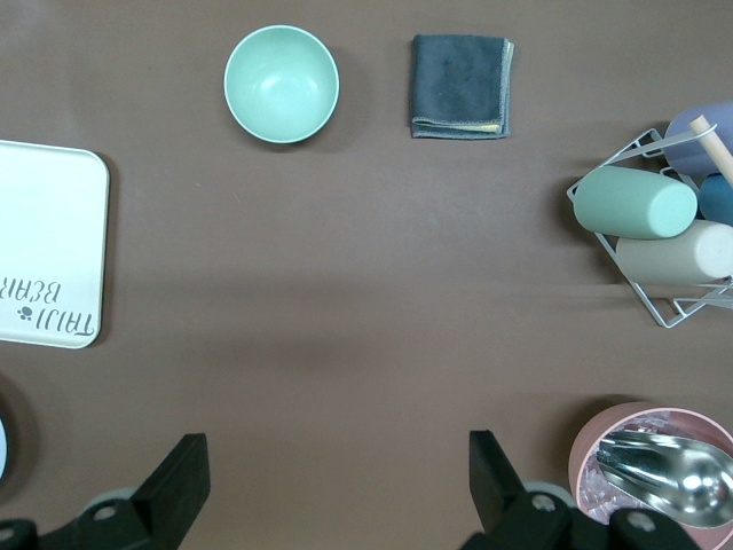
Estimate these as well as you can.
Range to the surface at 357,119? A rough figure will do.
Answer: Approx. 57cm.
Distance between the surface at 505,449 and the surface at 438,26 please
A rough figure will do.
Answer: Approx. 57cm.
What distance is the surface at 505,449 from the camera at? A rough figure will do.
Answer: Approx. 61cm.
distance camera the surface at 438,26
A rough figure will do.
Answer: Approx. 56cm.
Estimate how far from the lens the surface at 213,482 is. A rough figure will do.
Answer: Approx. 62cm.
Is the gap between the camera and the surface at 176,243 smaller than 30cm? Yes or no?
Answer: No.
